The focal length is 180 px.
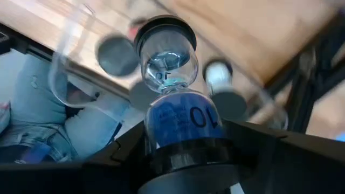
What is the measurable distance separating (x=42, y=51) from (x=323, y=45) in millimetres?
435

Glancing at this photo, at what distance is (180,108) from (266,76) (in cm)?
24.9

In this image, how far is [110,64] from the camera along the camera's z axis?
0.609 ft

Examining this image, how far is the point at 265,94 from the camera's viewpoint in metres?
0.283

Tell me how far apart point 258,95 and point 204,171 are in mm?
268

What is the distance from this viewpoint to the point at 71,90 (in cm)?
35.9

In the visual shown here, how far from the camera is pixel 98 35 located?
284 millimetres

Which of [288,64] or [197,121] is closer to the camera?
[197,121]

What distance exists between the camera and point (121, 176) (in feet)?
0.187

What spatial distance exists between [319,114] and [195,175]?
0.340 metres

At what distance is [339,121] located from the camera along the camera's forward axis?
300 mm

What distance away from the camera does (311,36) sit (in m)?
0.237

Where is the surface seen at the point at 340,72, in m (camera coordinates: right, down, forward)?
(0.213, -0.030, 0.219)

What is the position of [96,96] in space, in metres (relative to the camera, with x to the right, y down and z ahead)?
(-0.152, 0.000, 0.354)

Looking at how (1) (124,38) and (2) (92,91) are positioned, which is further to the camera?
(2) (92,91)

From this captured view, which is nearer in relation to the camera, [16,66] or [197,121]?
[197,121]

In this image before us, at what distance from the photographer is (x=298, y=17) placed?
228 millimetres
